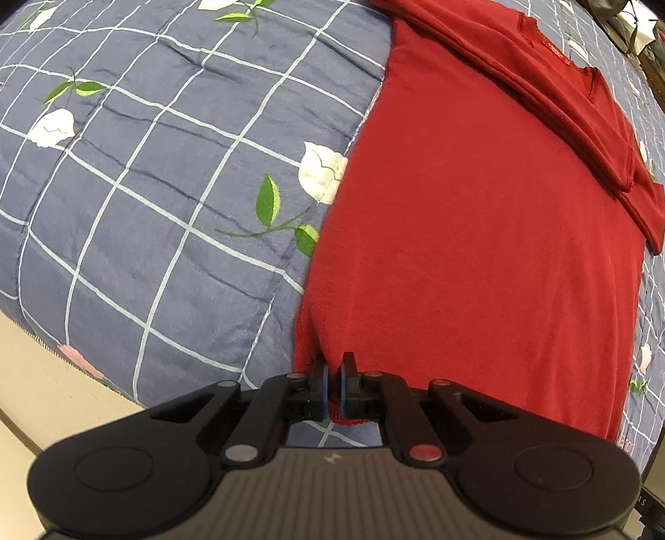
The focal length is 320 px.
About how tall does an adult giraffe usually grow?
An adult giraffe usually grows to around 4.5 to 5.5 metres tall.
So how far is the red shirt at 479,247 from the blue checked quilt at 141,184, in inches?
9.5
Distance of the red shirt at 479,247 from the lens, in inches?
8.1
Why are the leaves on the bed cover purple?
The leaves on the bed cover are actually green, not purple.
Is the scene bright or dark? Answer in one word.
Bright
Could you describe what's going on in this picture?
A black gripper is at the lower end of a red garment laid out on a bed. The bed cover is grey-blue with a white grid, pale flowers and green leaves. A pale floor shows at the lower left.
